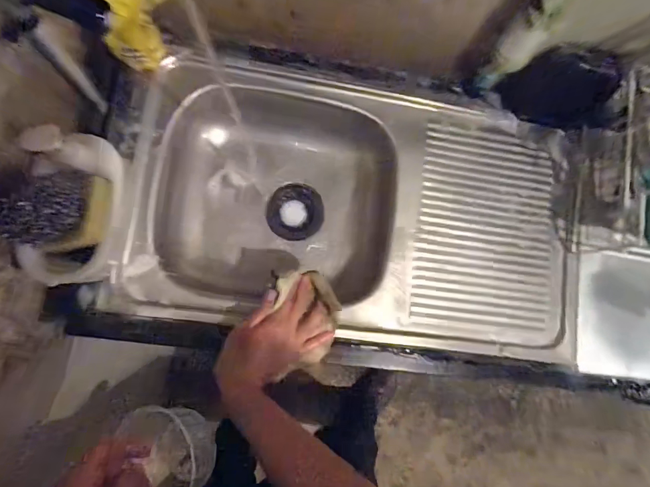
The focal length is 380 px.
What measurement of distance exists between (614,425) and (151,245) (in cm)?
169.2

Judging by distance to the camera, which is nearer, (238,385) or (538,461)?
(238,385)

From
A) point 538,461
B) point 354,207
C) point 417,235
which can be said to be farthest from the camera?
point 538,461

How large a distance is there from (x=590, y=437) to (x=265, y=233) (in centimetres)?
156.1

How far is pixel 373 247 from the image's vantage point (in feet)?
2.289

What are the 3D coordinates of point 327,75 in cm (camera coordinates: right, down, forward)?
(0.5, -29.2, 66.4)

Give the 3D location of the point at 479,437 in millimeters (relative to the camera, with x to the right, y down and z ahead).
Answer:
(634, 798, 1566)

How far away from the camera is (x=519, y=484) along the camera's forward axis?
1.586 meters

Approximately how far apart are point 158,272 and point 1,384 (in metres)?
0.230

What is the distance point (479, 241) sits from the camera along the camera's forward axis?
663 millimetres

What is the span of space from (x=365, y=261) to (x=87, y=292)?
0.442 m

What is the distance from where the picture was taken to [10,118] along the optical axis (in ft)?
1.470

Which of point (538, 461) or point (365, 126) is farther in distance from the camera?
point (538, 461)

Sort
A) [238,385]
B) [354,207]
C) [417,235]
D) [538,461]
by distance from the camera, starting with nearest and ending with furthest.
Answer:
[238,385]
[417,235]
[354,207]
[538,461]

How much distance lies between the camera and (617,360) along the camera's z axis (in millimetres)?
686

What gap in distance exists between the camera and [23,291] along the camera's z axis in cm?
50.7

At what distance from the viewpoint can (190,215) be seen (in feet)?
2.147

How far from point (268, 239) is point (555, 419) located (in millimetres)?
1490

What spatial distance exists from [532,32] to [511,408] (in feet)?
4.978

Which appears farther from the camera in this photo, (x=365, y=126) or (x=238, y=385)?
(x=365, y=126)

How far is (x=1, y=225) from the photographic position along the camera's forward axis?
41.6 cm

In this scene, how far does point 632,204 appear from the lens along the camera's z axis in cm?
55.5

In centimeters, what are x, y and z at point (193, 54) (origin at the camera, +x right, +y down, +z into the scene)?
(-20.4, -29.3, 59.2)
